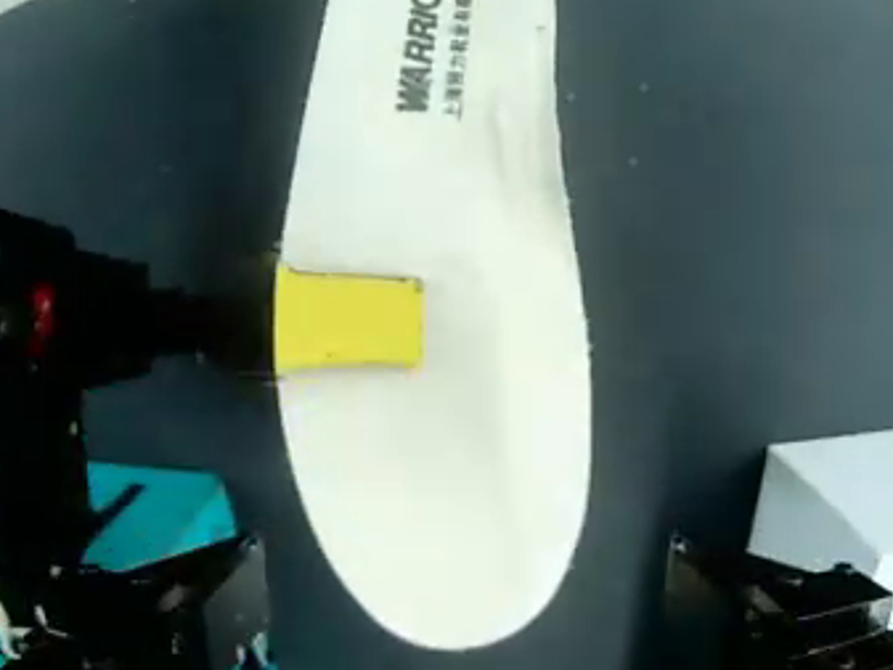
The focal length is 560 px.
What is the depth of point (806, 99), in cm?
29.4
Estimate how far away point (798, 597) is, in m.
0.066
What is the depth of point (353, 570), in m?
0.138
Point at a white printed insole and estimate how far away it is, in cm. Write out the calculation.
Position in the image: (438, 470)
Endpoints: (284, 260), (576, 260)
Apparent size = 576 − 284 = 292 px
True size ≈ 7.5 cm
Depth = focal length × true size ÷ apparent size = 560 × 7.5 ÷ 292 = 14.4 cm
